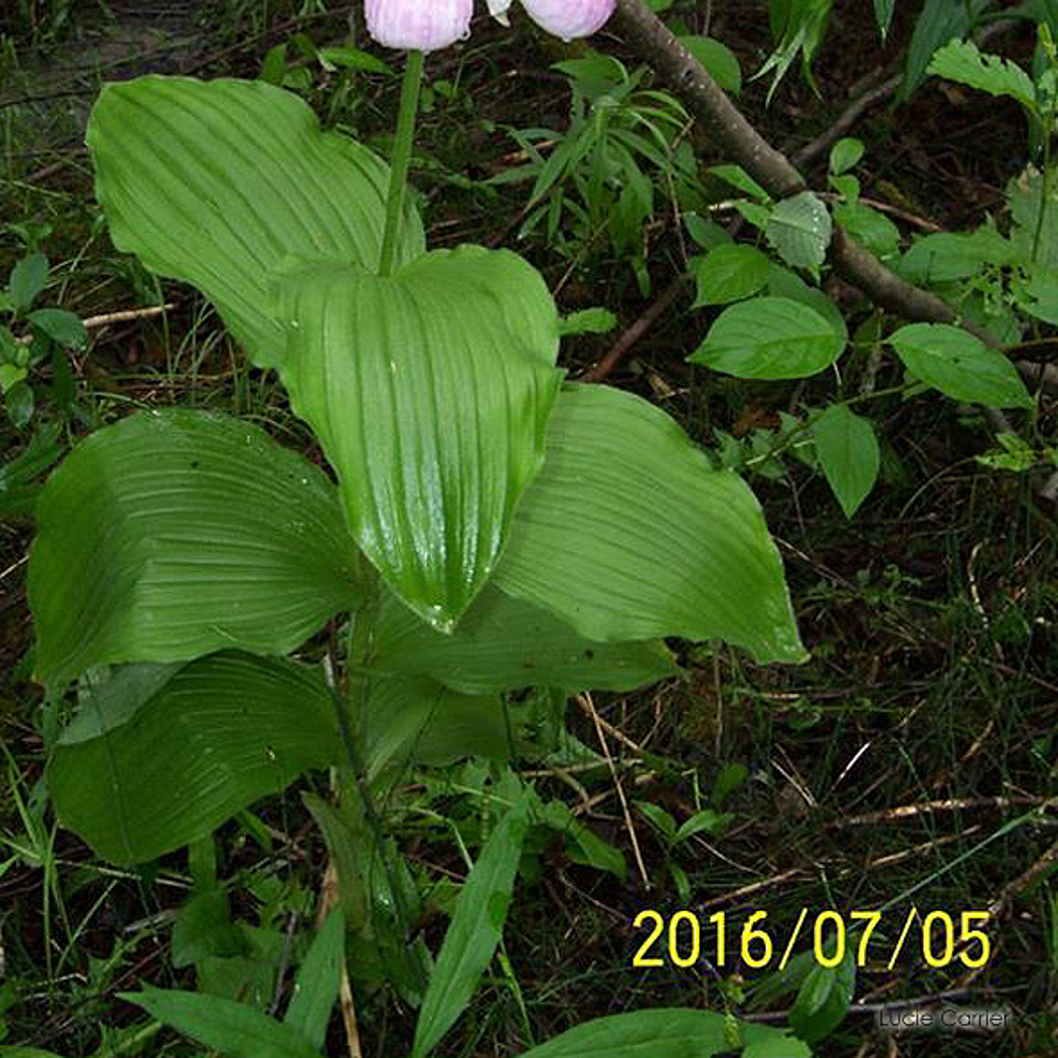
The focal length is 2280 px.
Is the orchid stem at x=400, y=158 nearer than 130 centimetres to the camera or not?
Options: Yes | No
Yes
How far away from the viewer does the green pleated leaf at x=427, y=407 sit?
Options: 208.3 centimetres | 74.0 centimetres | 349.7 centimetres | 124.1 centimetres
74.0 centimetres
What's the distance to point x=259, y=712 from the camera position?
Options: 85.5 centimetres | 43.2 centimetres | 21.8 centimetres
85.5 centimetres
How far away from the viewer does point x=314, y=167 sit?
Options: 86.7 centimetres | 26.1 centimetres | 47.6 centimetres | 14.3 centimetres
86.7 centimetres
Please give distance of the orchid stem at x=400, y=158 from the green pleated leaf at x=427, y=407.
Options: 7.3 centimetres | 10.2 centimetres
10.2 centimetres
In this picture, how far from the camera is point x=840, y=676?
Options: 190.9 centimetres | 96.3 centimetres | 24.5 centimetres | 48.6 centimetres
96.3 centimetres
